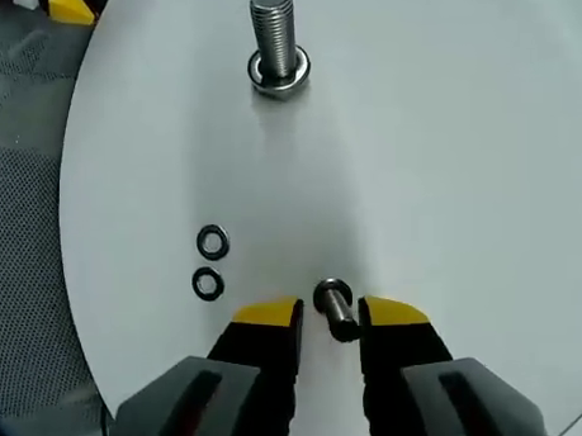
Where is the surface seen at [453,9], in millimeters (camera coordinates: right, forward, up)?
(145, 153, 186)

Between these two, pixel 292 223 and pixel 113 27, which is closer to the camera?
pixel 292 223

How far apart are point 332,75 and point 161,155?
12.2cm

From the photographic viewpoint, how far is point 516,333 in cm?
12.4

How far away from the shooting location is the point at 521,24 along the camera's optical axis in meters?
0.15

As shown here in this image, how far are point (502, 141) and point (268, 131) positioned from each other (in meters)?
0.16

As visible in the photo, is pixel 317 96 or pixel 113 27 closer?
pixel 317 96

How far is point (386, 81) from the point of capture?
14.9cm

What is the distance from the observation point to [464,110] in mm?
143

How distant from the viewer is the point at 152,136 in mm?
157

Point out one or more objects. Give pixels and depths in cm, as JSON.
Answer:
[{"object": "white table", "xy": [467, 132], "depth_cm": 14.1}, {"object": "threaded stud", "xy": [273, 32], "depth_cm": 10.1}, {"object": "washer", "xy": [208, 284], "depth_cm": 14.4}]

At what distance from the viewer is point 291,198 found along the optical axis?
5.73 inches

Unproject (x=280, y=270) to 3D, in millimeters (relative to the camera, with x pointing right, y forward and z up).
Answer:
(-6, 142, -28)

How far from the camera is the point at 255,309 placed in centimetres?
10.1

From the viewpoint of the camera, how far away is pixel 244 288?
14.2 cm

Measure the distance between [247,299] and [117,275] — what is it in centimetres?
9.2

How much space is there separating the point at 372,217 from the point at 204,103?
12.6cm
